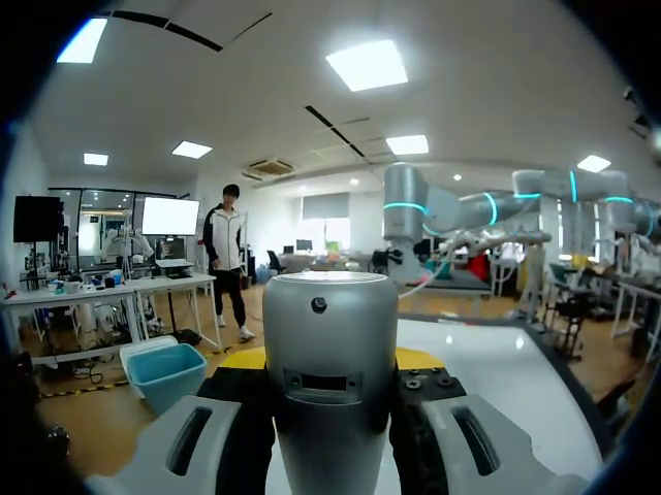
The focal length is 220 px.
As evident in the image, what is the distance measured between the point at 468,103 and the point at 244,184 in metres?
4.993

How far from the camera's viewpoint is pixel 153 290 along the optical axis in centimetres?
118.9

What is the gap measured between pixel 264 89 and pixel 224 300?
3.369m

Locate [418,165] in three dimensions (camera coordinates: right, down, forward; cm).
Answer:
(152.6, -165.3, 358.2)

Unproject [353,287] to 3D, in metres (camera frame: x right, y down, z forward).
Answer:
(0.006, 0.011, 0.071)

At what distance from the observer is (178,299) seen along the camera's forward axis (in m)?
3.260

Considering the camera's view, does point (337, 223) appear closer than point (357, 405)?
No

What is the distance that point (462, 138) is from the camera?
247.5cm

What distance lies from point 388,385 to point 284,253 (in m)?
5.821

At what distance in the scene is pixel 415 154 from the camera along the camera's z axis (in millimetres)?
3347

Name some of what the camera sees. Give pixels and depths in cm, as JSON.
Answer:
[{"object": "probe", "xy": [331, 341], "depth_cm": 6.7}]

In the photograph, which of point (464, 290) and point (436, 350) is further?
point (464, 290)

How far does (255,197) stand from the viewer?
5217 mm

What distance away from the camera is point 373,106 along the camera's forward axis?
2.078 meters

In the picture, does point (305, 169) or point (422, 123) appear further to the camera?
point (305, 169)

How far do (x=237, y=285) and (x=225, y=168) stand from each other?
2.963 metres

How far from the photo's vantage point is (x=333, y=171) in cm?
436.4

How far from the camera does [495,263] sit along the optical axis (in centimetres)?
362.3
